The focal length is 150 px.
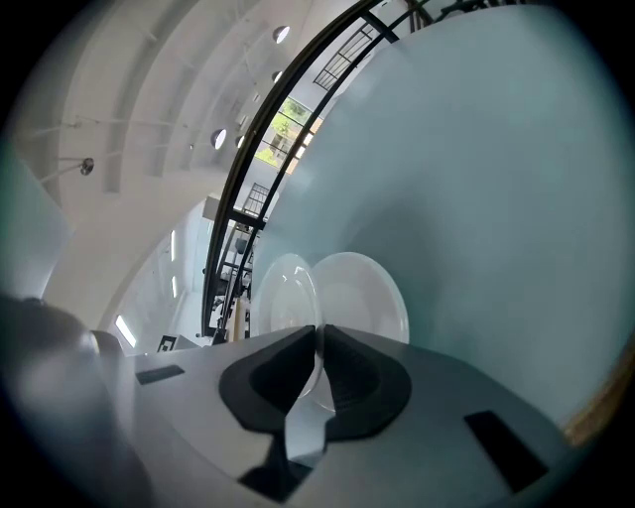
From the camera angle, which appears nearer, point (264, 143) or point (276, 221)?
point (276, 221)

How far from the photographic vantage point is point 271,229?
552mm

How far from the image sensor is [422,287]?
0.305 ft

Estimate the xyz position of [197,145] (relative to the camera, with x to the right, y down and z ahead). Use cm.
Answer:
(-386.8, -342.1, 337.0)

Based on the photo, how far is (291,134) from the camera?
5566 millimetres

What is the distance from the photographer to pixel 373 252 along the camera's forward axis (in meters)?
0.141

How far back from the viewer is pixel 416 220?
0.111 meters

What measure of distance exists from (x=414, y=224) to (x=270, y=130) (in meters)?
7.575

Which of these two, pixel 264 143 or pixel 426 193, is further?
pixel 264 143

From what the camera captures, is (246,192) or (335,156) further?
(246,192)

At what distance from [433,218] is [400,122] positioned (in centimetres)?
16.0

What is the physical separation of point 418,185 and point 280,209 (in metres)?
0.489

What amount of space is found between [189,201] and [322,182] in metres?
4.281

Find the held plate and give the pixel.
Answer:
[282, 293]

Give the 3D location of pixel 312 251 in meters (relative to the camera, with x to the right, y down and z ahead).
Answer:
(-0.011, -0.001, 0.241)

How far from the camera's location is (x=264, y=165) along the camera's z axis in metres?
5.956

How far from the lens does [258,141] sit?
0.570 m

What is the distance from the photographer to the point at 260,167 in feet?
19.469
